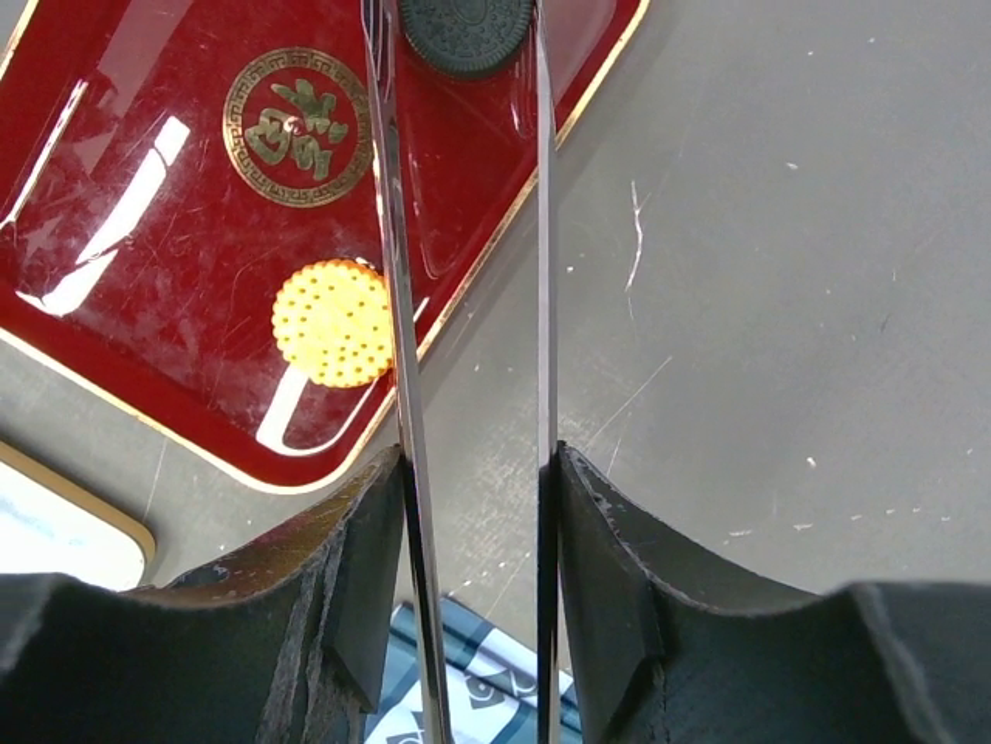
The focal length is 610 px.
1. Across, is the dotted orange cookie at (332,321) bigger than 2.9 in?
no
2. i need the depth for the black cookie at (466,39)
about 8.0 in
